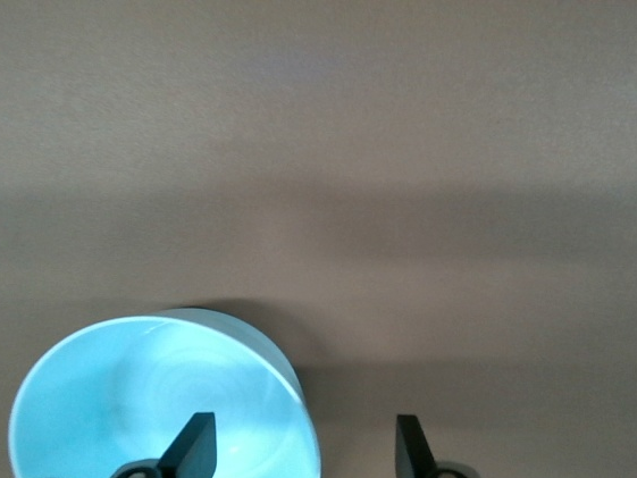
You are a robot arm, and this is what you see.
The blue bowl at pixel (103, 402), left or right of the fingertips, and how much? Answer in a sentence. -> Measured sideways from the fingers, the position of the blue bowl at pixel (103, 402) is 3.8 in to the left.
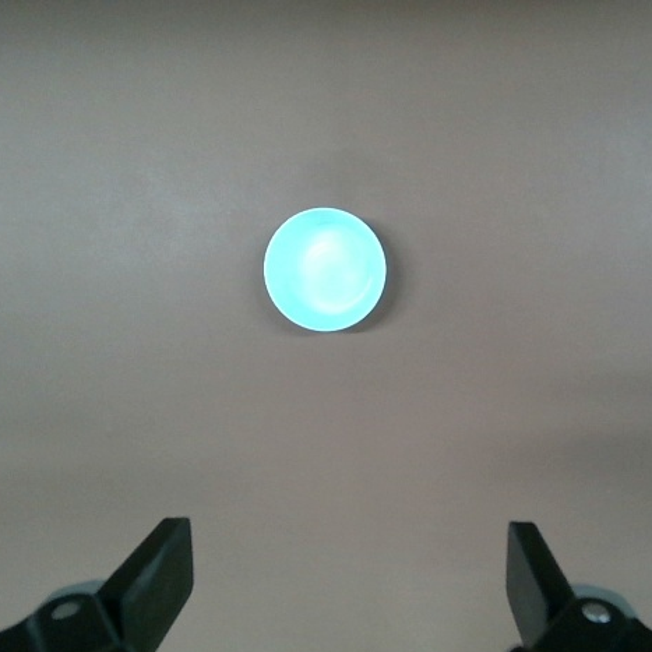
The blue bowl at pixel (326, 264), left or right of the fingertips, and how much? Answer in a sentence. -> Measured sideways from the fingers, the position of the blue bowl at pixel (326, 264) is 2.1 in to the left.
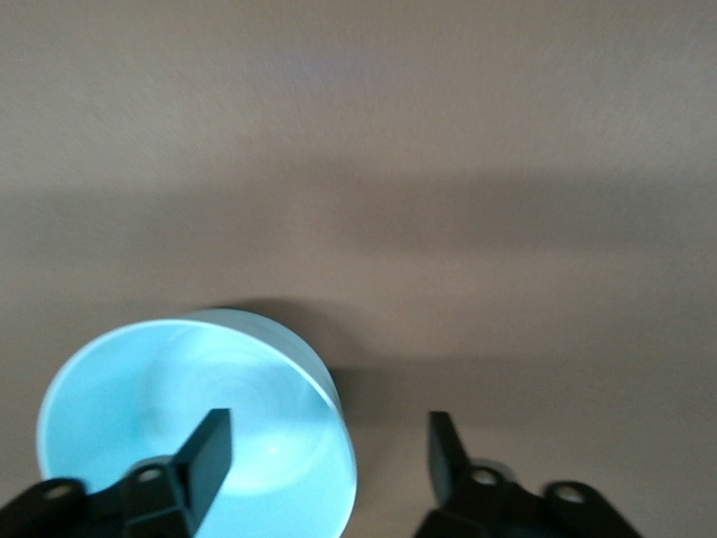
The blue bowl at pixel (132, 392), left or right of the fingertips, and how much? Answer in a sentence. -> Measured sideways from the fingers, the position of the blue bowl at pixel (132, 392) is 3.5 in to the left.
